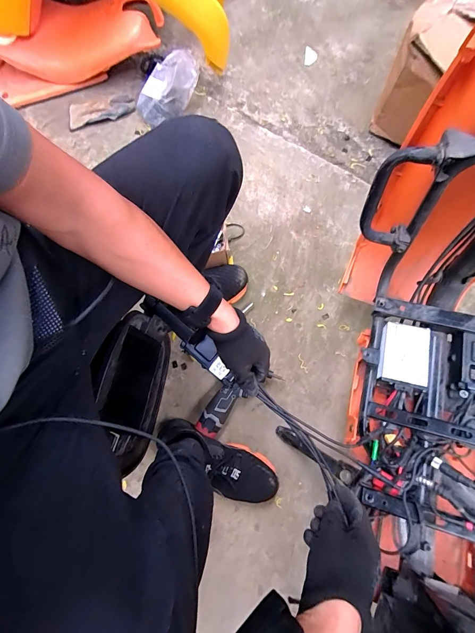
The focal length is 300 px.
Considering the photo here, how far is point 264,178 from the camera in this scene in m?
0.87

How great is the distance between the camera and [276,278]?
2.569 ft

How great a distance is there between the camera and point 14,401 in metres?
0.33

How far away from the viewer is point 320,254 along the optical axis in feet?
2.62

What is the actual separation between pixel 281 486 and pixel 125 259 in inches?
23.43

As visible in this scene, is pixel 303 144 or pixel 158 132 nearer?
pixel 158 132

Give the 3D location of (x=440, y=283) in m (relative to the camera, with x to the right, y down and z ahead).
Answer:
(0.345, -0.056, 0.508)

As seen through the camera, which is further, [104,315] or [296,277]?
[296,277]

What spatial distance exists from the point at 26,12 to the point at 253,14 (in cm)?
70.2

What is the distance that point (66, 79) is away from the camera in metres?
0.94

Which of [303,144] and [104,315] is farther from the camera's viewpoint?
[303,144]

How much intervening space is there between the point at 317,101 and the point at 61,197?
95.5cm

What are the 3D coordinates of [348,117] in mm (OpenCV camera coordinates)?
(345, -618, 924)

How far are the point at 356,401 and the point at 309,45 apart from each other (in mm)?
1138

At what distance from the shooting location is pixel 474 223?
41.2 centimetres

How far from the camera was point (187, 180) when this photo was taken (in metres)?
0.34

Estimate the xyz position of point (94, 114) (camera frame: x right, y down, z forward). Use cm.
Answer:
(-44.3, -62.6, 92.5)

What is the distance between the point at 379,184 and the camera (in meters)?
0.40

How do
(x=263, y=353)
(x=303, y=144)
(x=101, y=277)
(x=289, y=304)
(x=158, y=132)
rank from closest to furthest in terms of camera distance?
(x=158, y=132) → (x=101, y=277) → (x=263, y=353) → (x=289, y=304) → (x=303, y=144)

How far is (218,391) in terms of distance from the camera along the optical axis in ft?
2.20

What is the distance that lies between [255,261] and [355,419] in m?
0.46

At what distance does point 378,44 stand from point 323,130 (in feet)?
1.38

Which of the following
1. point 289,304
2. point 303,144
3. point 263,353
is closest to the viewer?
point 263,353
